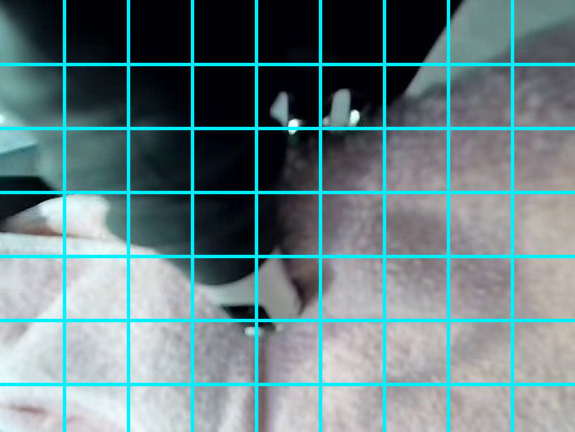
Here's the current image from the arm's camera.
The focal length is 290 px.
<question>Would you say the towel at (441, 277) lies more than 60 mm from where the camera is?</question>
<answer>yes</answer>
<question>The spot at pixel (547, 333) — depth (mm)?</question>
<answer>127 mm</answer>
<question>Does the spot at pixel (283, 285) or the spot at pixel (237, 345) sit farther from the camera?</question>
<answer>the spot at pixel (237, 345)</answer>
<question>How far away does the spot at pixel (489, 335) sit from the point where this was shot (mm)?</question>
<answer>132 mm</answer>
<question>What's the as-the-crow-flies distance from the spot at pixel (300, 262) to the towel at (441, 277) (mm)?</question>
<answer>60 mm</answer>
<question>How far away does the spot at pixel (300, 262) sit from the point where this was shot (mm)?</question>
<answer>125 mm</answer>
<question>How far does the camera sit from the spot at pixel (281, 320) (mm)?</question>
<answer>116 mm</answer>
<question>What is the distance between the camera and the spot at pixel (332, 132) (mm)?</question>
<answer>123 mm</answer>
